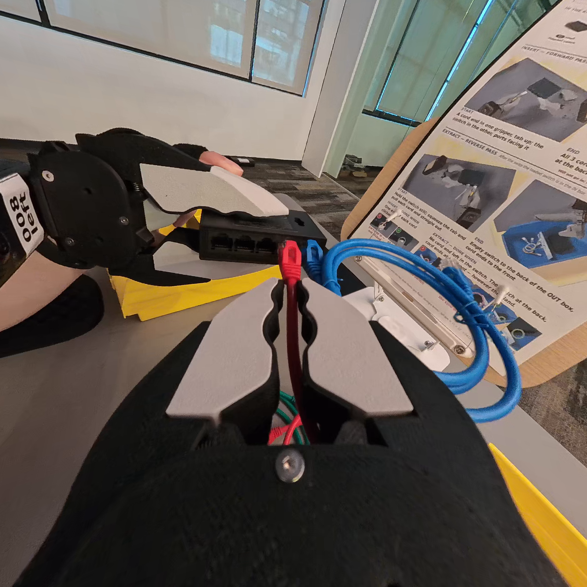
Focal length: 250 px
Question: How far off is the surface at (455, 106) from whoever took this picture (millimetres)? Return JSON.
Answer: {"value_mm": 338}

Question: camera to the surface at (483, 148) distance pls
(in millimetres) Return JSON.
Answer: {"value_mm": 316}

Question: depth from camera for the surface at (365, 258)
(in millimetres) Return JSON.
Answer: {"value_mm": 399}

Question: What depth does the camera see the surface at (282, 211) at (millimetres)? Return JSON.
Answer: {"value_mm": 169}

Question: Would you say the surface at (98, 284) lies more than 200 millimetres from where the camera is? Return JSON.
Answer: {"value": true}

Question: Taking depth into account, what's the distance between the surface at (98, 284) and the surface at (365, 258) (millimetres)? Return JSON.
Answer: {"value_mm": 436}

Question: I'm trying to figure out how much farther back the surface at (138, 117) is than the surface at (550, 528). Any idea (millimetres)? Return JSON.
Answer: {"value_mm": 1925}

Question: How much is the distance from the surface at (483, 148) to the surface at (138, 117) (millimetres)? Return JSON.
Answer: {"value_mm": 2812}

